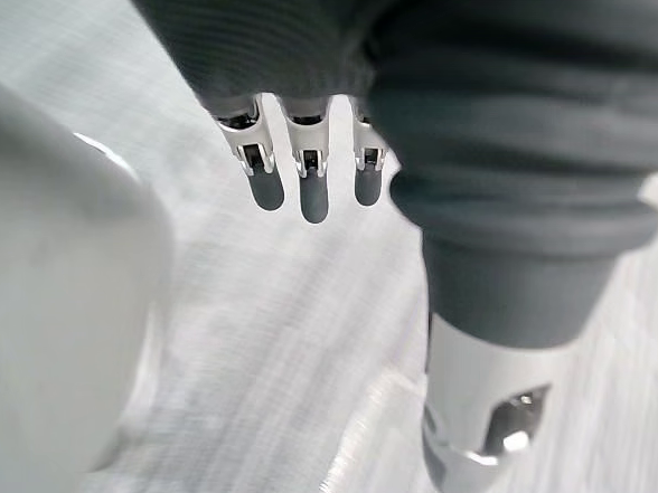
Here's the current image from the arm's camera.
In the comparison between the spot at pixel <475, 305> and the spot at pixel <439, 458>, the closer to the camera is the spot at pixel <475, 305>.
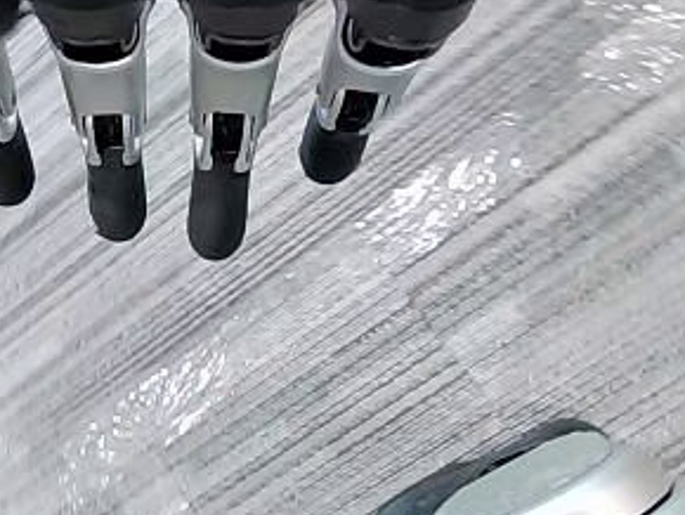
In the comparison between the spot at pixel <544, 171> and the spot at pixel <124, 192>, the closer to the camera is the spot at pixel <124, 192>.
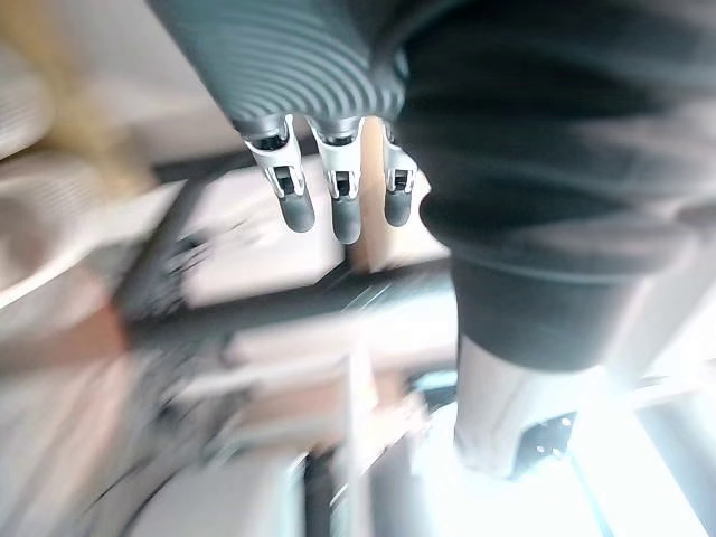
In the comparison between the spot at pixel <540, 327> and the spot at pixel <465, 426>, the closer to the camera is the spot at pixel <540, 327>.
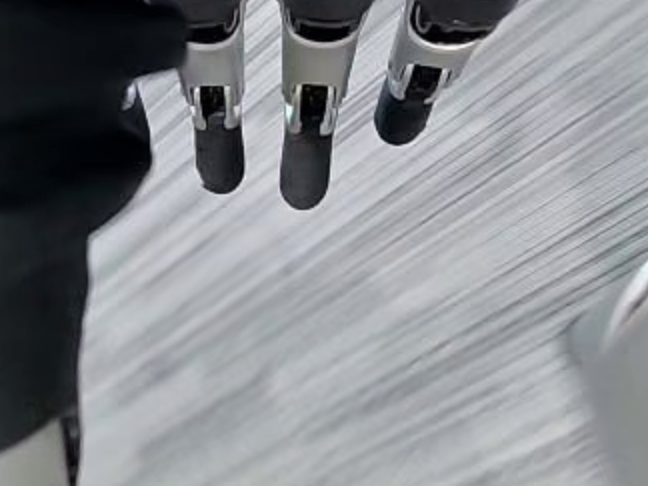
In the comparison between the spot at pixel <559, 177> and the spot at pixel <483, 19>, the closer to the camera is the spot at pixel <483, 19>.
